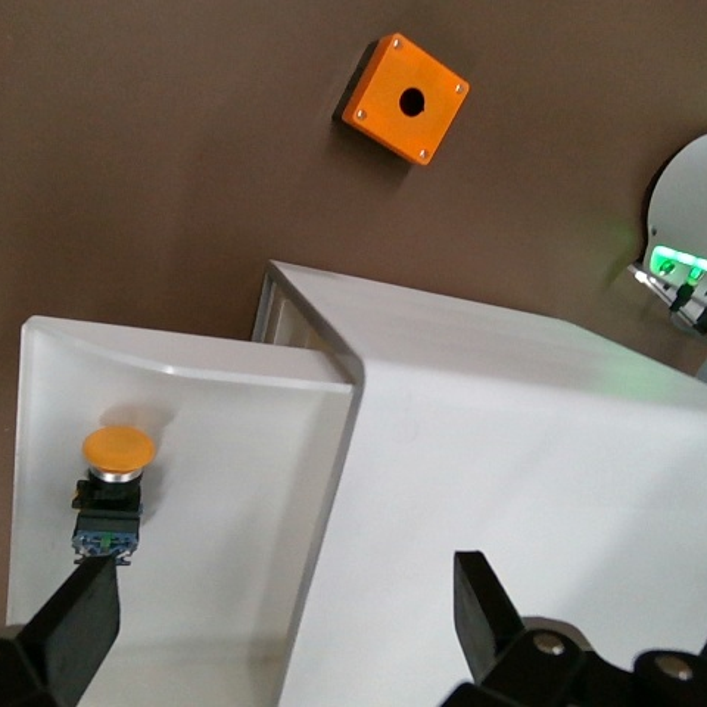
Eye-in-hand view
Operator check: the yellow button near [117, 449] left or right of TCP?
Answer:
Left.
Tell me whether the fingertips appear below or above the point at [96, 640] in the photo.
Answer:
The fingertips appear above the point at [96, 640] in the photo.
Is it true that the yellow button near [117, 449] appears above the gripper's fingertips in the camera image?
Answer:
Yes.
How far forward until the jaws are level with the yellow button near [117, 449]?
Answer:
6.1 inches from the fingertips.
